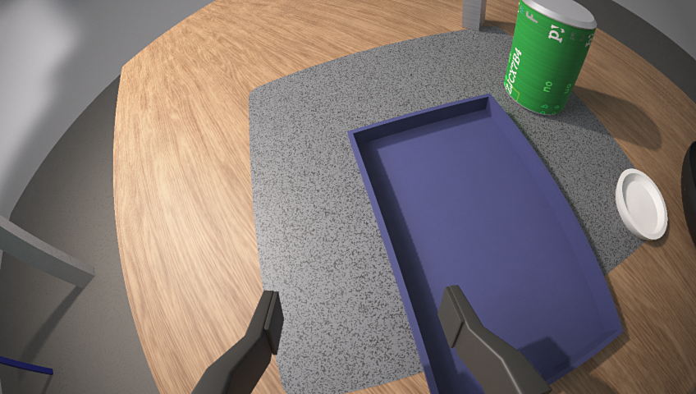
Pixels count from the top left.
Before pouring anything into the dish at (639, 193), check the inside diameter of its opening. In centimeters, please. 6.2
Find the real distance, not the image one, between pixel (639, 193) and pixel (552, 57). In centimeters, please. 15.6
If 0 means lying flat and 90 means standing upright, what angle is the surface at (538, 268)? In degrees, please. 0
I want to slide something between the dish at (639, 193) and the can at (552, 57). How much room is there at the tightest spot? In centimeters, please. 8.9
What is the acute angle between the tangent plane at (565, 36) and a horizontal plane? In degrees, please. 90
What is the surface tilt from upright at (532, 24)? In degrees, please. 0
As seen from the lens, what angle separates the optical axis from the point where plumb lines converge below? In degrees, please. 31
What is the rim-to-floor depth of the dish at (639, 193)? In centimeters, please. 0.8
